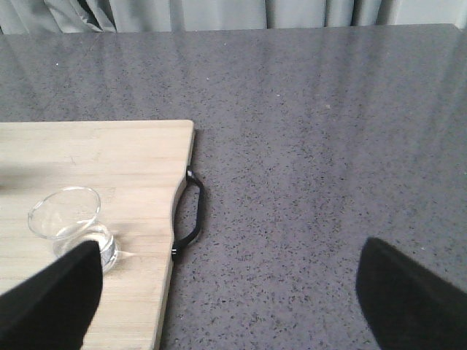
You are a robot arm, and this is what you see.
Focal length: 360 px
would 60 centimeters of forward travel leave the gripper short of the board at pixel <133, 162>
No
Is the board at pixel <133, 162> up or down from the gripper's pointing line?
Down
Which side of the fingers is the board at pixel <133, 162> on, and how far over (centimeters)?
Left: 10.8 centimeters
